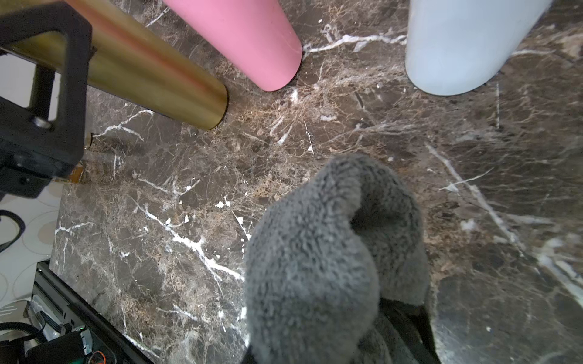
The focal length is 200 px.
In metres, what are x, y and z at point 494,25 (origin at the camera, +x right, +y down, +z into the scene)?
(0.098, -0.070, 0.097)

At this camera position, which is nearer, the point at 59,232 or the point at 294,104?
the point at 294,104

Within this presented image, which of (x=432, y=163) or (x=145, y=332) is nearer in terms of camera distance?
(x=432, y=163)

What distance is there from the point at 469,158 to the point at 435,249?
6.8 cm

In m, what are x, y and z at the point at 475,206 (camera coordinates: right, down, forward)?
(0.131, 0.017, 0.144)

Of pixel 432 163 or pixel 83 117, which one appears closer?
pixel 83 117

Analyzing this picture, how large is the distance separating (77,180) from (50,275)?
8.51 inches

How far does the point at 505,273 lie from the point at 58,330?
63.4 centimetres

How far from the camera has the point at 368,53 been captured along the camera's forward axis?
0.188m

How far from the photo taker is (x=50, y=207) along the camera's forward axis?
501 mm

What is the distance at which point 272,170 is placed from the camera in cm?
22.2

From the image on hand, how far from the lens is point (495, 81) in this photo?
14.7 cm

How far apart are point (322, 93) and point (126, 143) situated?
36.4cm

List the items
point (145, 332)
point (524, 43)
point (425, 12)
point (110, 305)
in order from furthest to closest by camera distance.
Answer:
point (110, 305) > point (145, 332) > point (524, 43) > point (425, 12)

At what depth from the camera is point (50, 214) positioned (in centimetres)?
50.2

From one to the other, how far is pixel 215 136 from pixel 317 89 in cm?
14.2

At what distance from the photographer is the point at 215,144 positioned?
0.264m

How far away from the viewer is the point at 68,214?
1.472ft

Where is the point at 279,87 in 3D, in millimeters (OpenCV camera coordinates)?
(-12, -94, 220)

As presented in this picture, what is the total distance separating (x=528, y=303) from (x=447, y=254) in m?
0.047

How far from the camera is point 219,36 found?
0.515ft

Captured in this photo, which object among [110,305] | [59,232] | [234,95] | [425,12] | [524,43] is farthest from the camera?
[59,232]

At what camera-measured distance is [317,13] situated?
0.709 ft
